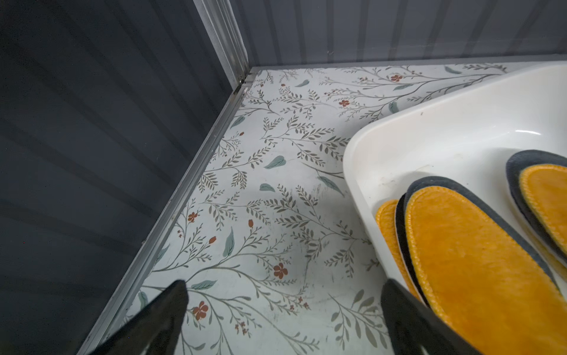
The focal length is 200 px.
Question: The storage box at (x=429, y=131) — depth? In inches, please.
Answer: 8.1 in or so.

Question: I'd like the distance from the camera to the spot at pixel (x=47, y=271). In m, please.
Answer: Roughly 0.213 m from the viewpoint.

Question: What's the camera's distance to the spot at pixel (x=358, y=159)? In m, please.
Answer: I'd say 0.190 m.

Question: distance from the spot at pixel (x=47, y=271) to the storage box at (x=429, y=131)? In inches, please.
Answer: 16.8 in

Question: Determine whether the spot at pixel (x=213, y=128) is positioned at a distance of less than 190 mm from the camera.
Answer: no

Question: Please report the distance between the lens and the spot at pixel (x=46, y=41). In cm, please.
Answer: Roughly 19.1 cm from the viewpoint.

